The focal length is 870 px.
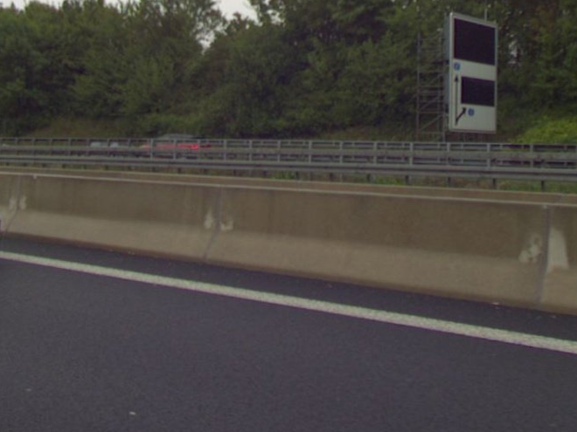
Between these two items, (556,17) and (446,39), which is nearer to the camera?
(446,39)

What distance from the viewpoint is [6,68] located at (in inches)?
2852

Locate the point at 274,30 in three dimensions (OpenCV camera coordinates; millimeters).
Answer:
(-936, -12396, 58941)

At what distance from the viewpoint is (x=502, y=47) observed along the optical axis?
160ft

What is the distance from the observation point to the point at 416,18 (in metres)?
49.0

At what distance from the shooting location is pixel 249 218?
8921 millimetres

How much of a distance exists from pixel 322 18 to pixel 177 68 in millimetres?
13954

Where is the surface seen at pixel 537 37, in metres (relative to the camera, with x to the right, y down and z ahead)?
(13.24, -9.30, 46.83)

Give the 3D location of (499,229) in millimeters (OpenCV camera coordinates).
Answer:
(1729, 89, 7413)

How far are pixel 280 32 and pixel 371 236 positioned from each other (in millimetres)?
49613

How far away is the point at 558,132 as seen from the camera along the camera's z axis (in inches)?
1658

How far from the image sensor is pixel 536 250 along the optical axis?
281 inches

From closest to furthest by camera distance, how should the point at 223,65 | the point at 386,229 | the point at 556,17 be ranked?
the point at 386,229, the point at 556,17, the point at 223,65

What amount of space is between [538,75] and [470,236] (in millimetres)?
42437

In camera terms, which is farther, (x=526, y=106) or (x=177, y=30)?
(x=177, y=30)

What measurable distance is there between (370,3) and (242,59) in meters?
8.70

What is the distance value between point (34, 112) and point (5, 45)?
20.7 feet

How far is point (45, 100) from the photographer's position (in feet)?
231

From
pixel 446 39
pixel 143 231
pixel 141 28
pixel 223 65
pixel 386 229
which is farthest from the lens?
pixel 141 28

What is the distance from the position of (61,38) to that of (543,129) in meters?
43.3

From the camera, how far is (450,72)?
48041 mm

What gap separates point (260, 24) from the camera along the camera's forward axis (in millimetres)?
60533

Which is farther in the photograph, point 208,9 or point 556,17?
point 208,9
